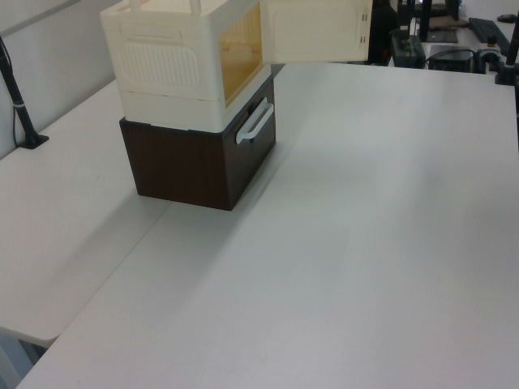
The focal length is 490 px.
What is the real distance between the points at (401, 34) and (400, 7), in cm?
8.7
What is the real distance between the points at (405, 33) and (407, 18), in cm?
4.1
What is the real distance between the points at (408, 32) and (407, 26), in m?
0.017
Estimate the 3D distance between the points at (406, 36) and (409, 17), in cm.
5.5
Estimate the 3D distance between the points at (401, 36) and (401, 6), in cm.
8.7
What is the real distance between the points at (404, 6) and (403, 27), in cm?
7.0
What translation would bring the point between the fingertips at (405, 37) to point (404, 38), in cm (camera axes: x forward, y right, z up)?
-1.0, -0.5, -0.5
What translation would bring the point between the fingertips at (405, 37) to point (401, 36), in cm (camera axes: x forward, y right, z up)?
-1.0, -1.2, -0.1
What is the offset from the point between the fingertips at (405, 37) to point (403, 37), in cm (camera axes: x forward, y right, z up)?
-1.5, -0.8, -0.5
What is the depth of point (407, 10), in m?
1.041
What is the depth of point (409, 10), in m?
1.038
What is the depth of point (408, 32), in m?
1.108
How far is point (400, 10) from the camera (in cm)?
104.4
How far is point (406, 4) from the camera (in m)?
1.028
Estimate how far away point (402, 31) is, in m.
1.103
